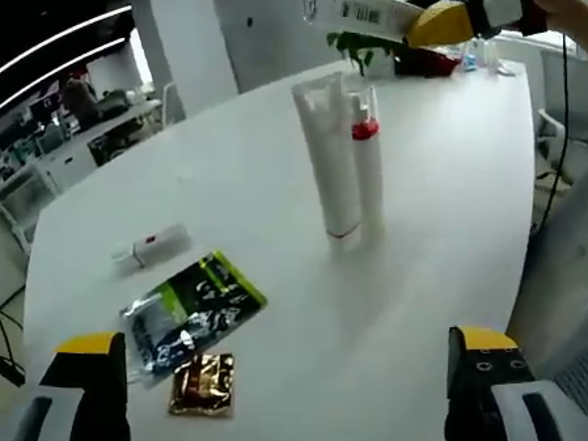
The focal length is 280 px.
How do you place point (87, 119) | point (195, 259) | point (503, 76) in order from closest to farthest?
point (195, 259), point (503, 76), point (87, 119)

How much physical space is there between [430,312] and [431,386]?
0.073m

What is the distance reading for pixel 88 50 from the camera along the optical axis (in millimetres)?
3469

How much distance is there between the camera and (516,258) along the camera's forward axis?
232 mm

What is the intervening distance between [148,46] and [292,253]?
307.0 cm

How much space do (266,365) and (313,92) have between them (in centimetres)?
23.2

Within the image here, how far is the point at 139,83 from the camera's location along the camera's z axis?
4.429m

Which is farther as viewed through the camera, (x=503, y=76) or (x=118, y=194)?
(x=503, y=76)

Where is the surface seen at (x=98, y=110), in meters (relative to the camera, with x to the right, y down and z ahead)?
(-2.242, -1.235, 2.429)

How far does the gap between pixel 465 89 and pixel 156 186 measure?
38.40 inches

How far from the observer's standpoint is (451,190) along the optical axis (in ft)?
1.149

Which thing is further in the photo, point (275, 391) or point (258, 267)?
point (258, 267)

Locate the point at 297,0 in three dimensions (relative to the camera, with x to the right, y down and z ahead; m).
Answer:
(0.054, -2.275, 2.225)

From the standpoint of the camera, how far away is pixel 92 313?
29.8 cm

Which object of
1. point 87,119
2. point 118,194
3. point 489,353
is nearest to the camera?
point 489,353

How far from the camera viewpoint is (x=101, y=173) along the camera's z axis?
2.654ft

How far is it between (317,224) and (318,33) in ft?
9.141

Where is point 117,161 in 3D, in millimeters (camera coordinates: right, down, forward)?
(-656, -211, 865)

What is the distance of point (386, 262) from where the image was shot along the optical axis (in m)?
0.283

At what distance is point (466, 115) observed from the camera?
552 mm

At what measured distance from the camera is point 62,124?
10.199ft

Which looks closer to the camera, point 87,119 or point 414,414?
point 414,414

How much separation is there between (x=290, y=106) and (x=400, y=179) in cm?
56.7
